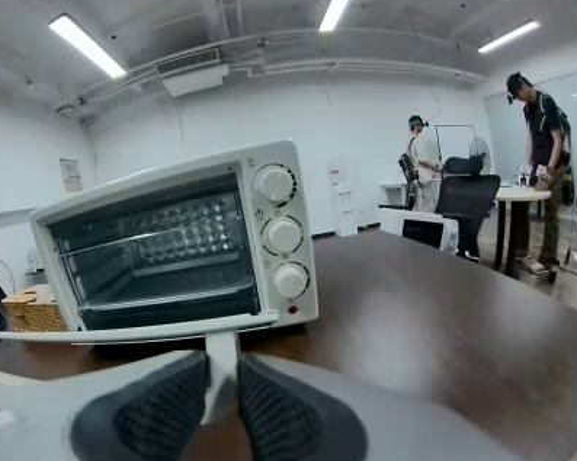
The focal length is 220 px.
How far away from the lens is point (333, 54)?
10.729 ft

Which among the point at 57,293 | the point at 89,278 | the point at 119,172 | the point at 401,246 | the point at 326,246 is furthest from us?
the point at 119,172

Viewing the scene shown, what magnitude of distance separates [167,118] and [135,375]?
4197mm

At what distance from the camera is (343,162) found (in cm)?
384.4

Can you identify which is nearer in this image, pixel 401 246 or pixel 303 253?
pixel 303 253

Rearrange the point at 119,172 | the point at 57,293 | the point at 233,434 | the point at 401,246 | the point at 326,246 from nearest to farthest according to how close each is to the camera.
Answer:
the point at 233,434, the point at 57,293, the point at 401,246, the point at 326,246, the point at 119,172

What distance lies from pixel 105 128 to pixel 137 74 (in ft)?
4.43

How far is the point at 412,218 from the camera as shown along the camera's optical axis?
131.1 centimetres

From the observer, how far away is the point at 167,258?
475mm

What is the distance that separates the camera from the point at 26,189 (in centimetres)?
147.6

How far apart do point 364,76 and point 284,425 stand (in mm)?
4849

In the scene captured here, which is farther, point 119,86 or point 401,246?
point 119,86

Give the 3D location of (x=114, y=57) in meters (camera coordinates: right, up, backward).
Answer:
(-1.782, 2.051, -1.607)

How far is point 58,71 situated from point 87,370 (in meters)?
3.92

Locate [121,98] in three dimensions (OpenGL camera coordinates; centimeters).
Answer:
(-272.9, 243.4, -279.2)

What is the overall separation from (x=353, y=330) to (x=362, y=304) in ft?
0.26

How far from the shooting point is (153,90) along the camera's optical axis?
116.96 inches

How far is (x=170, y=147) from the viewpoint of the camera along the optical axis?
3.27 m

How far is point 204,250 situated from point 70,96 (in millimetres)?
3861

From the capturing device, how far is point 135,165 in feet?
10.44

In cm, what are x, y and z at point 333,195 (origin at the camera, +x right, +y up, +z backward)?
(76.4, 58.3, -380.7)

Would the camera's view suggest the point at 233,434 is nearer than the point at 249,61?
Yes

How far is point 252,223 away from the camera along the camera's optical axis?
27.0 centimetres
